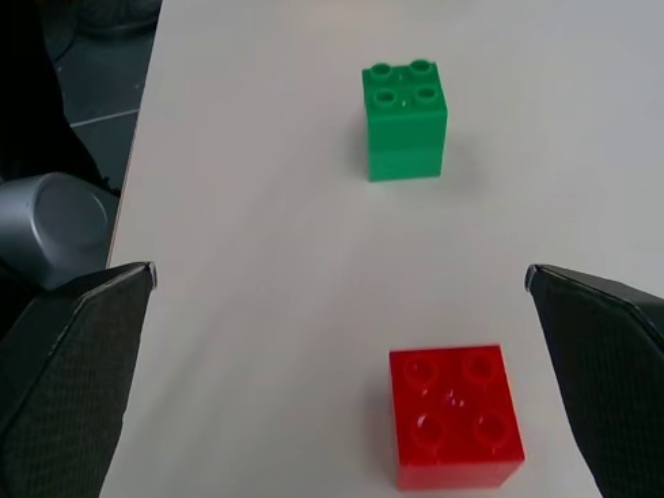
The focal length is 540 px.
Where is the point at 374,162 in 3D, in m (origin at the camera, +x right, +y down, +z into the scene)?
(0.017, -0.035, 0.214)

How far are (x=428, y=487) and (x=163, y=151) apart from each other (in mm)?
194

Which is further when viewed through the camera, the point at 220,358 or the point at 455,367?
the point at 220,358

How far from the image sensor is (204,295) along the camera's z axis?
0.671 feet

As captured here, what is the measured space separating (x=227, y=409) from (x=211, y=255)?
0.07m

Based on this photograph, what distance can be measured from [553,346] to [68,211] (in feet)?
1.21

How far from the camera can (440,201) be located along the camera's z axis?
222 millimetres

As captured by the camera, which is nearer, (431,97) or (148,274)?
(148,274)

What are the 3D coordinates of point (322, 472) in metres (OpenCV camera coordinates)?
(-0.003, 0.068, 0.165)

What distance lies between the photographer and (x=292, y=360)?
18.6 cm

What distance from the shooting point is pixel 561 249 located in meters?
0.20

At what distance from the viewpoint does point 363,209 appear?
0.22m

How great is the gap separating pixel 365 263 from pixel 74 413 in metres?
0.15

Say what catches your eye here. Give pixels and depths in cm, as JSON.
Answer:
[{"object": "small red studded plastic brick", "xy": [458, 415], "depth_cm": 13.7}]

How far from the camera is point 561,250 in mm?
201

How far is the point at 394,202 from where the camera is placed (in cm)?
22.3

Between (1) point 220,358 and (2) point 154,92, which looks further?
(2) point 154,92

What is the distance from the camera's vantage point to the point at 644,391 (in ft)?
0.23
